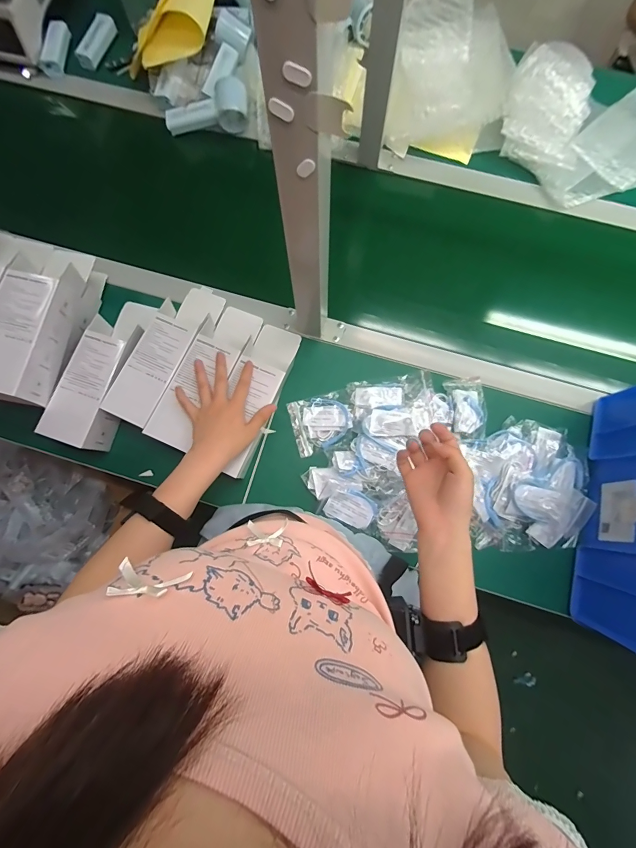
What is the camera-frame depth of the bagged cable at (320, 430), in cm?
56.4
